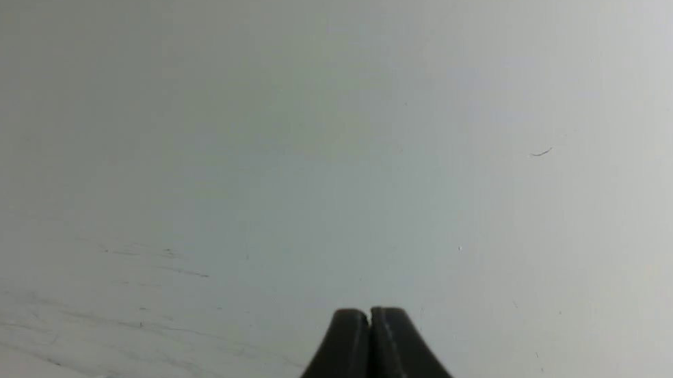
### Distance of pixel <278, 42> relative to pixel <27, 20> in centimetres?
34.6

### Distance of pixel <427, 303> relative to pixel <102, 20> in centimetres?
51.3

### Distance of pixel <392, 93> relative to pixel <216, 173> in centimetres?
23.1

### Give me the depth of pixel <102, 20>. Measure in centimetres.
76.5

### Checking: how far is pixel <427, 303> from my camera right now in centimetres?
67.0

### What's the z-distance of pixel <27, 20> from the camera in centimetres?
80.0

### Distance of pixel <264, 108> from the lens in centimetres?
70.9

